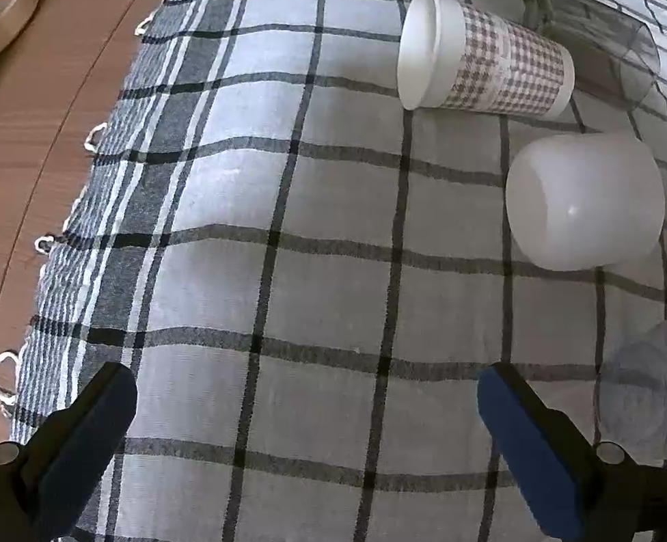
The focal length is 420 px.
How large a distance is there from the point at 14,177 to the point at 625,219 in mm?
367

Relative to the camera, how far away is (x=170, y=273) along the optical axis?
0.665ft

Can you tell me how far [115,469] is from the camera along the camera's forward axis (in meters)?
0.171

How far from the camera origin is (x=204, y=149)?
0.737 ft

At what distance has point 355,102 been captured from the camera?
0.236m

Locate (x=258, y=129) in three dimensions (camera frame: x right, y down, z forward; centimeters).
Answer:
(-4.3, -8.1, 22.9)

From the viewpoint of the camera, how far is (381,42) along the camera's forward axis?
0.256 meters

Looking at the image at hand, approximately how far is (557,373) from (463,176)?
0.389ft

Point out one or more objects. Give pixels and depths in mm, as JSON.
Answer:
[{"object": "cloth", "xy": [278, 262], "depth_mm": 206}]

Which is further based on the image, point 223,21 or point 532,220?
point 223,21

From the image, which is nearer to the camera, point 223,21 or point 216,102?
point 216,102

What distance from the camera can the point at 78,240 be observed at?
0.208 m

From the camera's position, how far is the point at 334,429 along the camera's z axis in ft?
0.598

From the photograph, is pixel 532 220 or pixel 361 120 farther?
pixel 361 120

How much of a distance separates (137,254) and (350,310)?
11.5 cm

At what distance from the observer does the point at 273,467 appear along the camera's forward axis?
17.6cm

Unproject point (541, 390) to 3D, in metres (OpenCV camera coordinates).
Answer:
(0.105, 0.061, 0.188)

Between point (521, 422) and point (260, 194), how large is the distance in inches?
6.79
